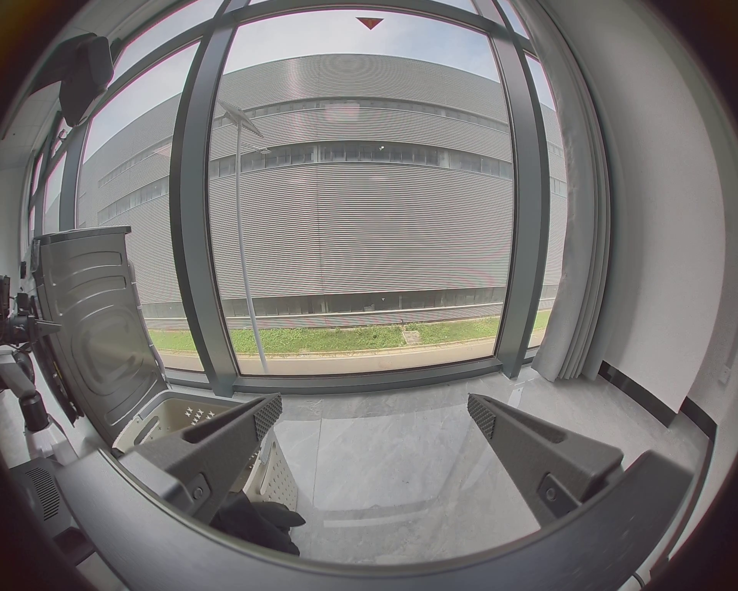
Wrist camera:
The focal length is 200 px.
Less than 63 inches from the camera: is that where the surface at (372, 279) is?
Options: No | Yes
Yes
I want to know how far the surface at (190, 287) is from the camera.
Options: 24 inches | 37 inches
24 inches
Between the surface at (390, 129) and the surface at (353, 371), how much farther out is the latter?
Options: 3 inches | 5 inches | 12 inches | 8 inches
12 inches
